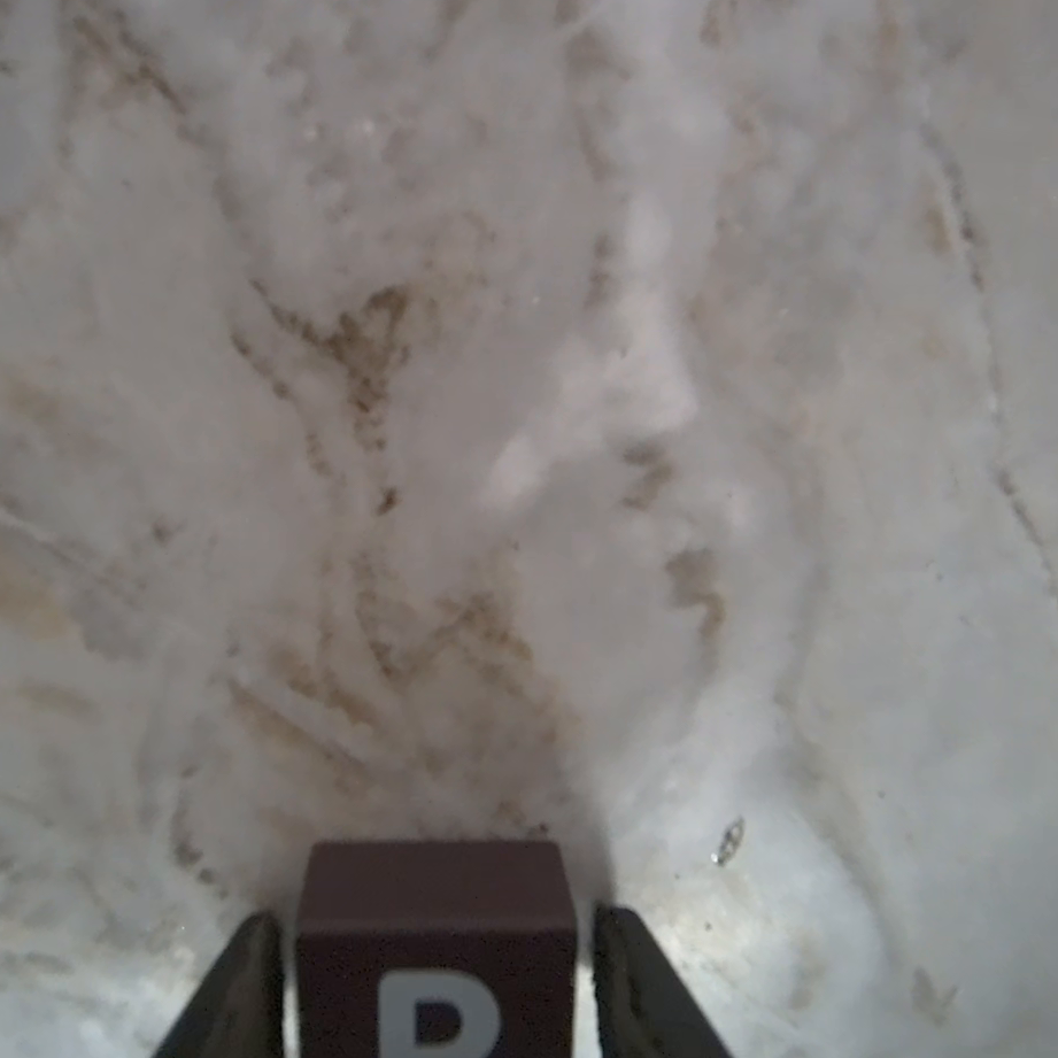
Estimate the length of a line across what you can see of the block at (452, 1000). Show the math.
True size ≈ 2.8 cm
Edges: (299, 1000), (573, 1000)
Apparent size = 573 − 299 = 274 px
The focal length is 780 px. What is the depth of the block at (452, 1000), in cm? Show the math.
Depth = focal length × true size ÷ apparent size = 780 × 2.8 ÷ 274 = 8.0 cm
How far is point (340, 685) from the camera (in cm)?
8.9
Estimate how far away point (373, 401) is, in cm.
8.2
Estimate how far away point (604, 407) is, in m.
0.083
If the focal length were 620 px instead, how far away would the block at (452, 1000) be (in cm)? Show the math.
Depth = focal length × true size ÷ apparent size = 620 × 2.8 ÷ 274 = 6.3 cm
